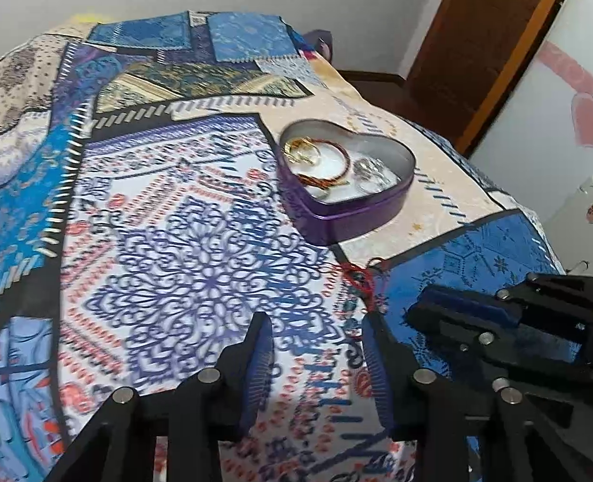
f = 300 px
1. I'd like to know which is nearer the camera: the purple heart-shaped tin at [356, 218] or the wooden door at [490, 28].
the purple heart-shaped tin
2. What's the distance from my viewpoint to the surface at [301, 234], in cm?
The camera is 18.6 cm from the surface at [301, 234].
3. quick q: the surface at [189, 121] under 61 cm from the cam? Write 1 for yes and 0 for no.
1
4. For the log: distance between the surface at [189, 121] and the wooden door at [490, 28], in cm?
It comes to 188.8 cm.
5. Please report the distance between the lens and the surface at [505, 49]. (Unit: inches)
42.8 in or so.
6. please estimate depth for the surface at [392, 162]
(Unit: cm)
Depth: 20.4 cm.
